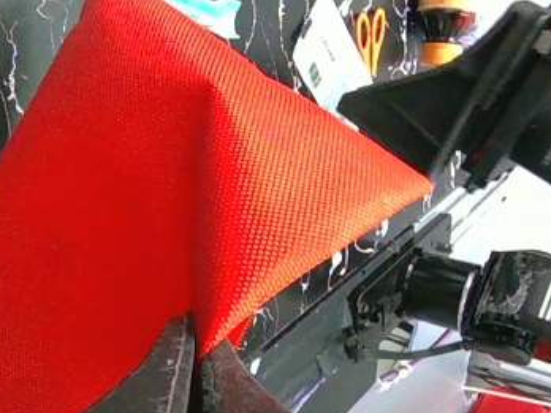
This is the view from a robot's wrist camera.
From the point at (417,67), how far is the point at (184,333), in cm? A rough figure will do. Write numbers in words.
forty-five centimetres
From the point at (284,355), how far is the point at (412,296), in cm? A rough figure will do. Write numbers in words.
seventeen centimetres
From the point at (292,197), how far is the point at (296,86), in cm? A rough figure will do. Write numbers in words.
twenty-six centimetres
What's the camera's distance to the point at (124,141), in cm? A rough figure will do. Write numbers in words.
sixteen centimetres
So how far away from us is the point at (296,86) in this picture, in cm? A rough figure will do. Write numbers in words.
thirty-nine centimetres
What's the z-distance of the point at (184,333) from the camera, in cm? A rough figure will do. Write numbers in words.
thirteen centimetres
